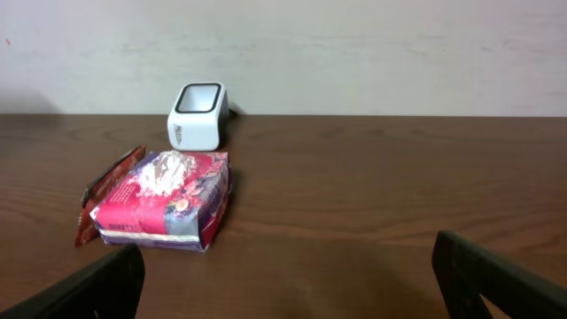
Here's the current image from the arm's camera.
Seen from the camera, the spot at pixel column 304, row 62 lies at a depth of fifty-six centimetres.
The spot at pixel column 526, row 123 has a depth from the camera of fifty-four centimetres.
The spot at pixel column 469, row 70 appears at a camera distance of fifty-three centimetres.
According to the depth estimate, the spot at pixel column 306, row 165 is forty-five centimetres from the camera.
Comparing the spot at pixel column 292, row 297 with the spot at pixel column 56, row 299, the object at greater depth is the spot at pixel column 292, row 297.
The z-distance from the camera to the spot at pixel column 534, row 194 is thirty-seven centimetres.
